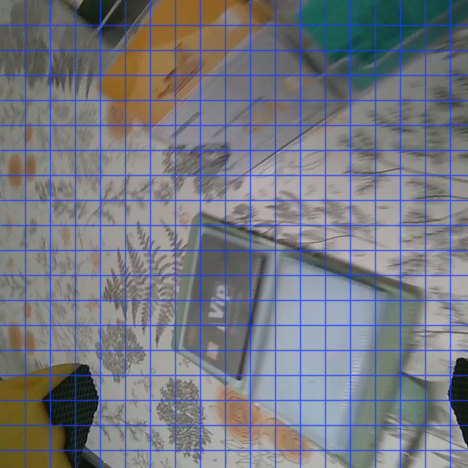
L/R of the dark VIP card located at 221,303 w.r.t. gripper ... Left.
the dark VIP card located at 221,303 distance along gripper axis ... 137 millimeters.
